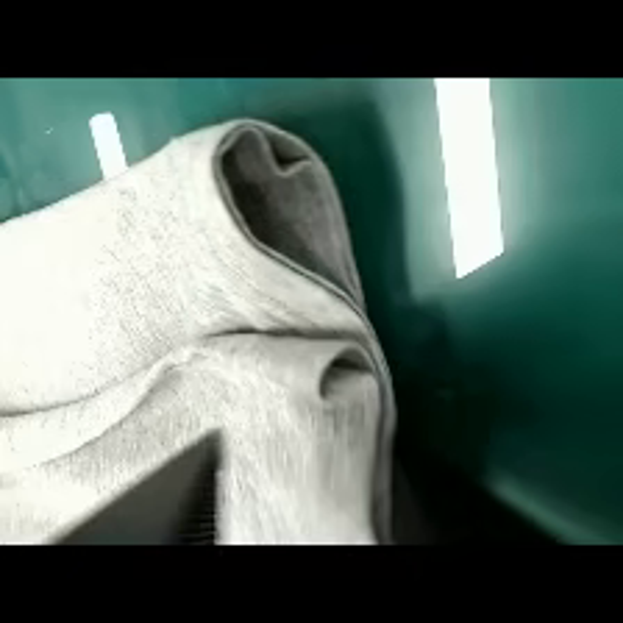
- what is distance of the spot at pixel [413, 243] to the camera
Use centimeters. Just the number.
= 15.5
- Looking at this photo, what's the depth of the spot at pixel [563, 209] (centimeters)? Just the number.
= 13.2
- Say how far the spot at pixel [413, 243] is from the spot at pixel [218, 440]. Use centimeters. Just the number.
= 6.7
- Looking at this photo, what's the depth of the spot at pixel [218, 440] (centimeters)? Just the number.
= 15.4
